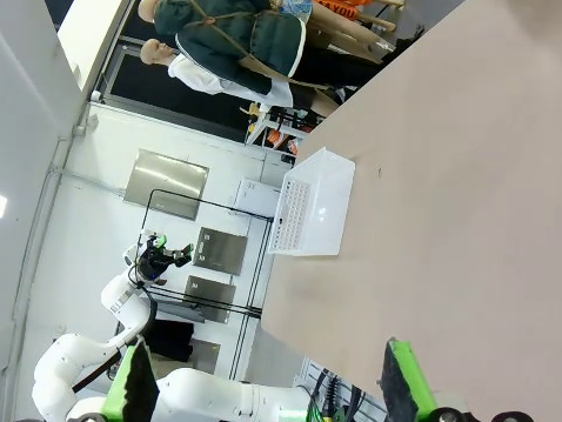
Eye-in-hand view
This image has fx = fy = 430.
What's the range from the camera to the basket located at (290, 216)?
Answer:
roughly 1.02m
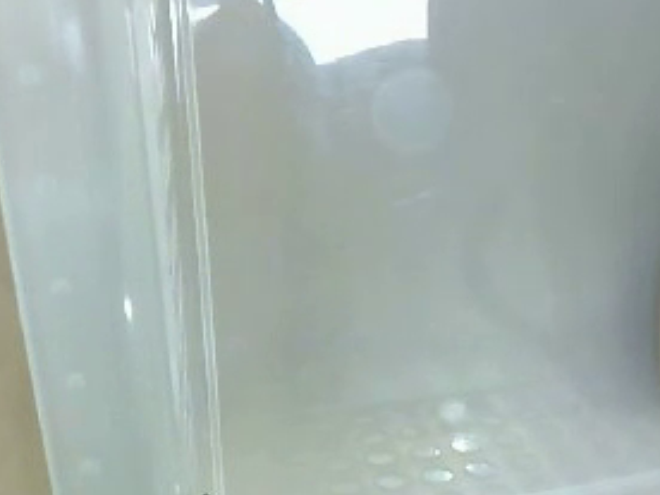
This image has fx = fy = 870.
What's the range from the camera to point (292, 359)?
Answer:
roughly 0.21m
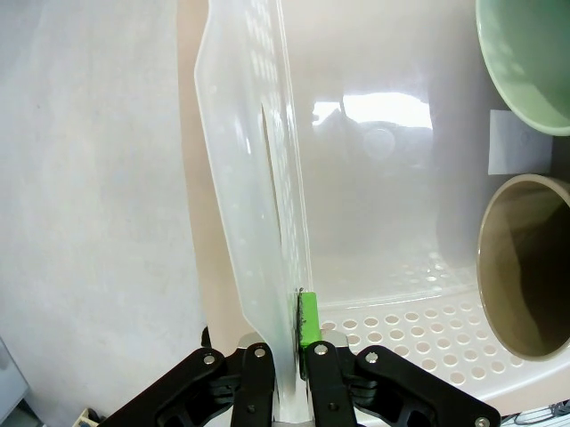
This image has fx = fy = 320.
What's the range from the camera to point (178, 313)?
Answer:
roughly 1.28m
